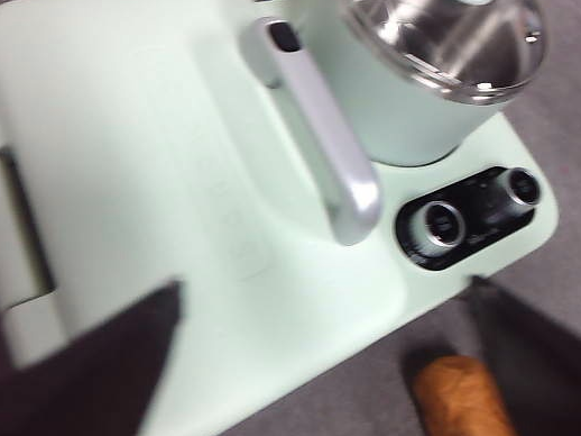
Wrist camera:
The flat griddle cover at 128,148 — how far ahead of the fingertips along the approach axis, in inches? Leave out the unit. 5.9
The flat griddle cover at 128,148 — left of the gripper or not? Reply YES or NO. YES
